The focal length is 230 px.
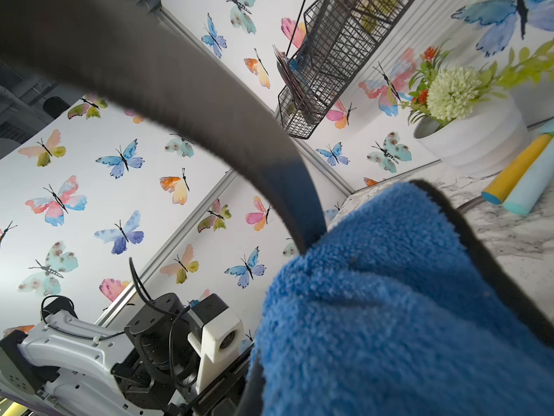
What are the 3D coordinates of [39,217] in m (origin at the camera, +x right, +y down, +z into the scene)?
(-0.709, 0.025, 0.704)

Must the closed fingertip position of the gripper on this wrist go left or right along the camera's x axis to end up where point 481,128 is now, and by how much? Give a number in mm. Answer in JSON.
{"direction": "right", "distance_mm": 283}

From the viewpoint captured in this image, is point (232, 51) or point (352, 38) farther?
point (232, 51)

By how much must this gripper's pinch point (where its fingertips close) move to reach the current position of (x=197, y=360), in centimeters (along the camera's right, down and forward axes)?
(-8.9, 10.7, 16.4)

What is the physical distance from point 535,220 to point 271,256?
2.229 ft

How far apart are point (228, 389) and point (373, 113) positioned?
60.7 centimetres

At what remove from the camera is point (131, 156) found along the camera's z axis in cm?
79.2

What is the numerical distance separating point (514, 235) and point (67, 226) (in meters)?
1.026

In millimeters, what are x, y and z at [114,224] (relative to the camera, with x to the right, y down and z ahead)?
(-521, 48, 752)

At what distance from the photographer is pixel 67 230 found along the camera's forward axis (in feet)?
2.352

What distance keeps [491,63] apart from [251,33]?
1.829 ft

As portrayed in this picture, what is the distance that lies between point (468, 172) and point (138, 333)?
51.5cm

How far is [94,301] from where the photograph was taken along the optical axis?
705 mm

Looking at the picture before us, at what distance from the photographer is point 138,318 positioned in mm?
275

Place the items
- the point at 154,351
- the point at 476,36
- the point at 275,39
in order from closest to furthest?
the point at 154,351, the point at 476,36, the point at 275,39

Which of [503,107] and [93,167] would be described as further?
[93,167]

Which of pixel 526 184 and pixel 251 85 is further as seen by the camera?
pixel 251 85

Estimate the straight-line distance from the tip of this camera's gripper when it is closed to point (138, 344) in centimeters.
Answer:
22.9

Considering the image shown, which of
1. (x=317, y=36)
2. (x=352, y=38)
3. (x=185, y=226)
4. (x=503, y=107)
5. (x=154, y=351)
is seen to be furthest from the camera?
(x=185, y=226)

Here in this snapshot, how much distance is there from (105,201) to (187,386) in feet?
2.334

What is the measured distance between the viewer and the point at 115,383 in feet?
1.018

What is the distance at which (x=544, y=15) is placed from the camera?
0.974 ft

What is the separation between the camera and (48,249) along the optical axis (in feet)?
2.285

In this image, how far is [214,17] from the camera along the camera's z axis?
693 mm

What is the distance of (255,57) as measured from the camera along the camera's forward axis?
709mm

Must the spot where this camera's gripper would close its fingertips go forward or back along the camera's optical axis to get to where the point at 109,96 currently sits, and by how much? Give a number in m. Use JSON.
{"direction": "back", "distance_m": 0.056}

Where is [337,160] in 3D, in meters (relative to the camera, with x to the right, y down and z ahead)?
(0.218, -0.160, 0.833)
